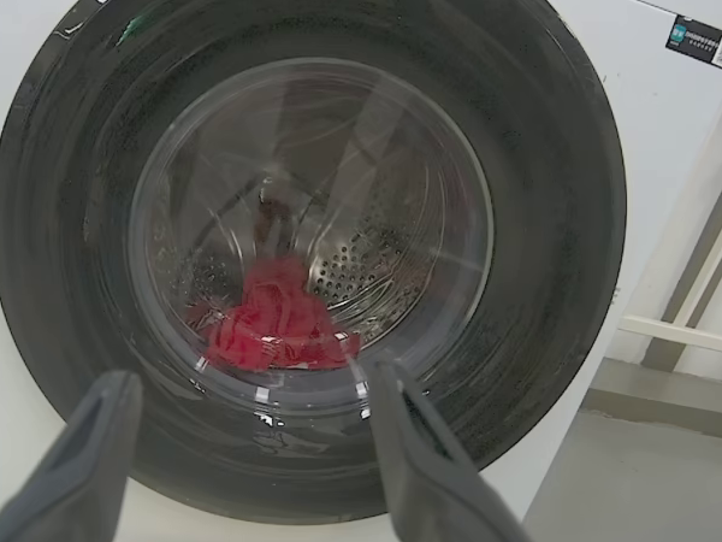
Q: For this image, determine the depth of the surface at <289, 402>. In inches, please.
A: Approximately 20.4 inches
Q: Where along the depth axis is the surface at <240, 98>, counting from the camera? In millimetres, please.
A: Approximately 438 millimetres
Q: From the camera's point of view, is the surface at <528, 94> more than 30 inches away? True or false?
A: False
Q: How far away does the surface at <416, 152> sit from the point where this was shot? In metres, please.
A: Approximately 0.480 metres
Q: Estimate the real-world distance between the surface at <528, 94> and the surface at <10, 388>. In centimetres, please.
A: Approximately 45.7 centimetres
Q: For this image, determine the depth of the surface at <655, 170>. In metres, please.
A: Approximately 0.510 metres
